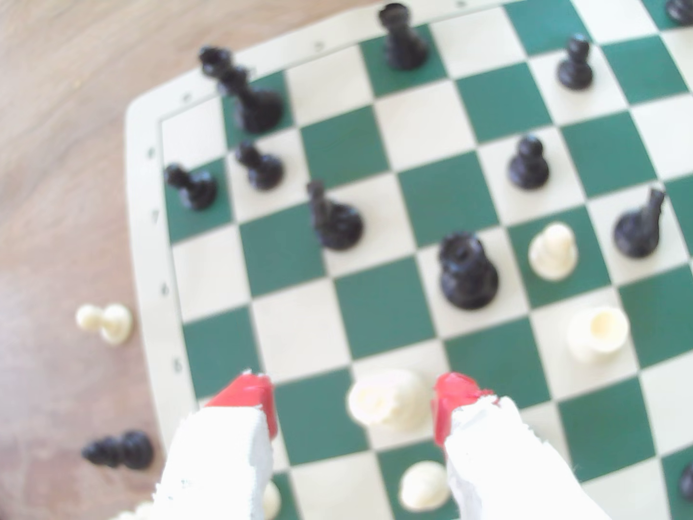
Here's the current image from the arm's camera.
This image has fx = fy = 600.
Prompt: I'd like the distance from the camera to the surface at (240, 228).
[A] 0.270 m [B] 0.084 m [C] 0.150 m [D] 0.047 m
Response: A

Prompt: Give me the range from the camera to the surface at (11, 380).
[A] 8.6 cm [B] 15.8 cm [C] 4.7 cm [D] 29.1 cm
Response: D

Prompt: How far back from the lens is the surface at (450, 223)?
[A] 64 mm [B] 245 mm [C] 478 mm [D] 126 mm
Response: B

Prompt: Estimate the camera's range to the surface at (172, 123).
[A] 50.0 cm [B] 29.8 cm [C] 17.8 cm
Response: B

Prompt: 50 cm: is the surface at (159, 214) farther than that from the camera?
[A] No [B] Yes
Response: A

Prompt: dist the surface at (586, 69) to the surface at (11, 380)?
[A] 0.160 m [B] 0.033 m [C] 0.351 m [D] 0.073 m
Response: C

